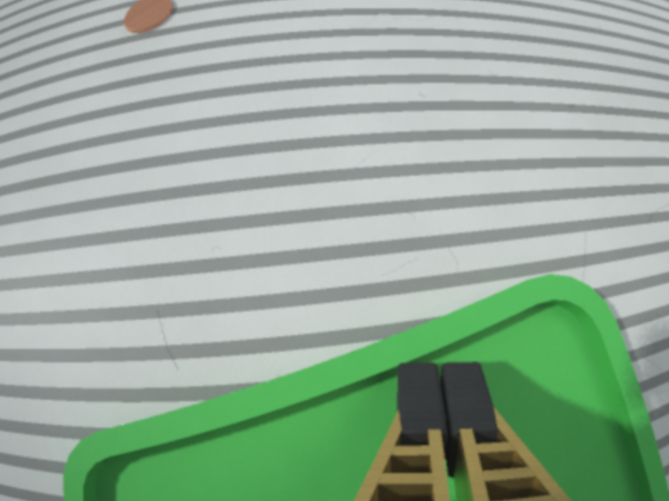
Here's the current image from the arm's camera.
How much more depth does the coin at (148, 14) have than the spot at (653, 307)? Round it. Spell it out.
three centimetres

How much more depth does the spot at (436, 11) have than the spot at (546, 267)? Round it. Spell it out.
three centimetres

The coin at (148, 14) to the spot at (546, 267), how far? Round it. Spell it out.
eighteen centimetres

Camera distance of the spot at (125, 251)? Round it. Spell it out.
twelve centimetres

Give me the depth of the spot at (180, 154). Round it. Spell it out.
twelve centimetres

